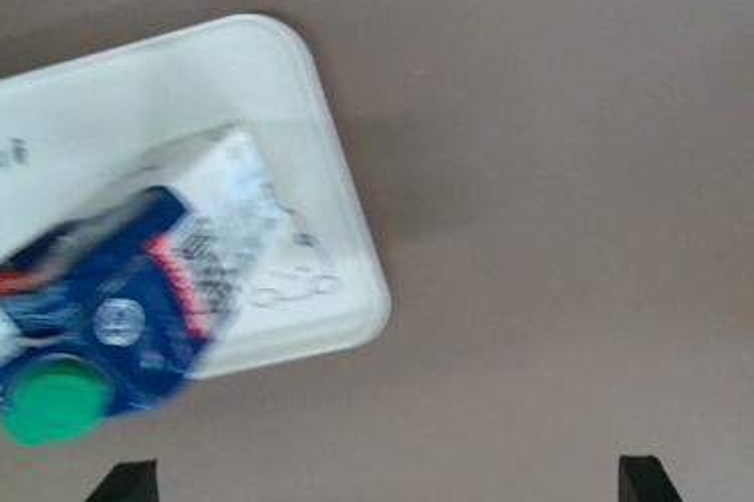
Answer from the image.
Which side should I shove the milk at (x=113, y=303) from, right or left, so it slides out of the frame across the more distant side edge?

Left

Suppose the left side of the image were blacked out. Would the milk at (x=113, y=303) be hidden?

Yes

